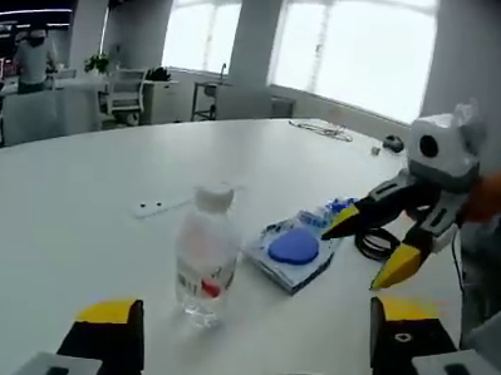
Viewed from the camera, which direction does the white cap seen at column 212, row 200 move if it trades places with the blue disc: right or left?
Right
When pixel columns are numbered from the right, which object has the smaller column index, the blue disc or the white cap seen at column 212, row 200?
The blue disc
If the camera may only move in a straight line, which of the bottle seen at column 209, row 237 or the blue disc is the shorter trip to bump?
The bottle
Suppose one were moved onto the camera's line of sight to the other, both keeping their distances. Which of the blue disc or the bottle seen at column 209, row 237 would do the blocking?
The bottle
